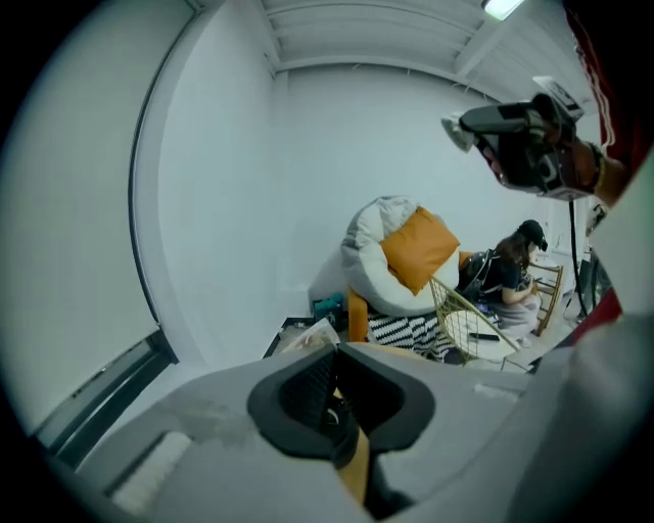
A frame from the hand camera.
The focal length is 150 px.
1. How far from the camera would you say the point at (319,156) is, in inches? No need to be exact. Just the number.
47
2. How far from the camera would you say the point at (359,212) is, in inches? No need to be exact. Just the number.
36
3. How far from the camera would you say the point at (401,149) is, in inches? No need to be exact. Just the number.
45
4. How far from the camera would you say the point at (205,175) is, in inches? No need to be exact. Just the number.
20
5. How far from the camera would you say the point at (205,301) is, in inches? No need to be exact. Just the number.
21
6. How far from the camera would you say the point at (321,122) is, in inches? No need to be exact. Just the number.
44
